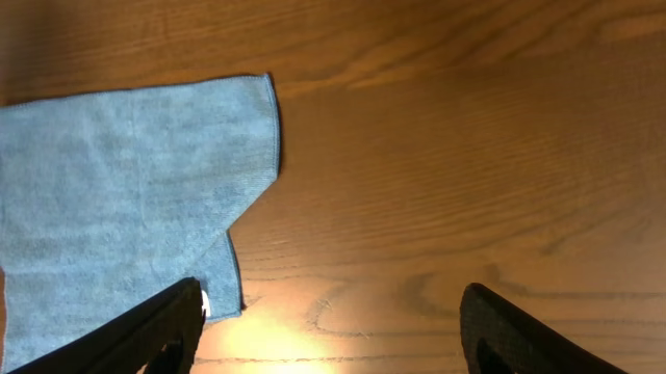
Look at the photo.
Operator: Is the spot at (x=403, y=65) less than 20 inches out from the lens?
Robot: Yes.
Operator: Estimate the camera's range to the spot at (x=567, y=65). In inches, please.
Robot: Roughly 11.7 inches.
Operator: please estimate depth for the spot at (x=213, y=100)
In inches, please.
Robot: Estimated at 12.8 inches.
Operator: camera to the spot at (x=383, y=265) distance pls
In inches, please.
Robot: Roughly 12.3 inches.
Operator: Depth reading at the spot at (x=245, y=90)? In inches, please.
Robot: The camera is 12.7 inches from the spot at (x=245, y=90).
